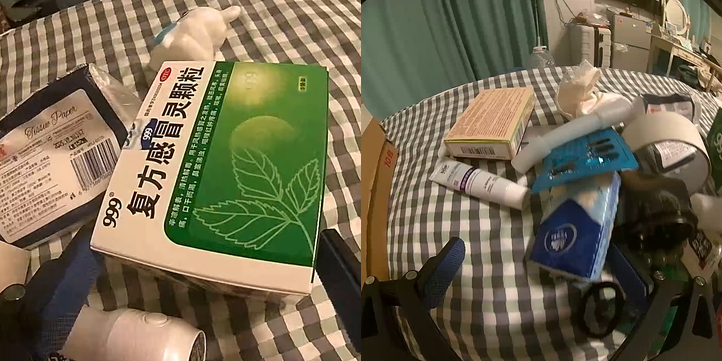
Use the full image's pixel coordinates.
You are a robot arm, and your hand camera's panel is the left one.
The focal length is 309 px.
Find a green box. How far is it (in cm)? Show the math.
Pixel: (226, 181)
Edges: (118, 156), (325, 184)
Size in pixels = √((325 - 118)² + (184 - 156)²) = 209 px
True size ≈ 7.3 cm
Depth = focal length × true size / size in pixels = 309 × 7.3 / 209 = 10.8 cm
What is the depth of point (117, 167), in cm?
10.8
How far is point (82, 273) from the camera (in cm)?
8.8
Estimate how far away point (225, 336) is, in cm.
12.9
